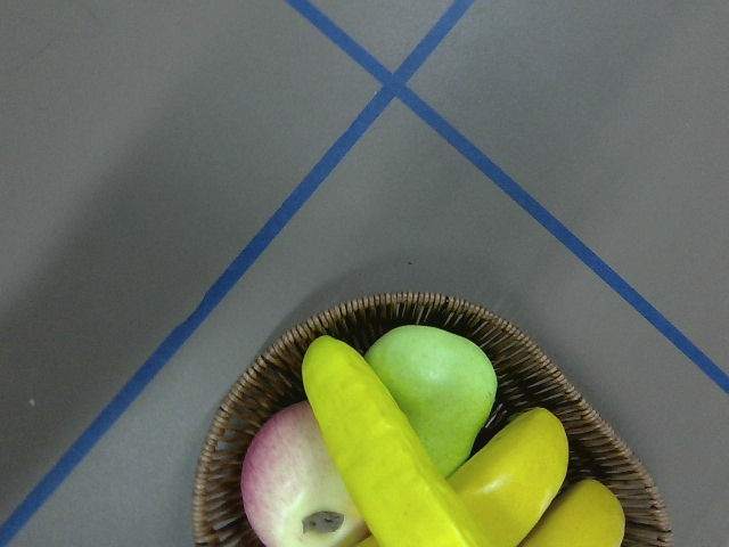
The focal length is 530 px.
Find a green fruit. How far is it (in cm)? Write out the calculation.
Pixel: (436, 373)
Opposite edges: (405, 326), (476, 433)
Span in pixels = sqrt((476 - 405)**2 + (433 - 326)**2) = 128 px
Real span ~ 6.8 cm
Distance = focal length * real span / span in pixels = 530 * 6.8 / 128 = 28.2 cm
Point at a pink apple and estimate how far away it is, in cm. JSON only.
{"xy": [297, 501], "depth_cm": 25.5}
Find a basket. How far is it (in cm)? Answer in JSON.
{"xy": [530, 382], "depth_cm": 33.0}
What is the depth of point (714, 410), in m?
0.380
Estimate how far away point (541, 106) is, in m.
0.357
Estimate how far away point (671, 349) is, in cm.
37.4
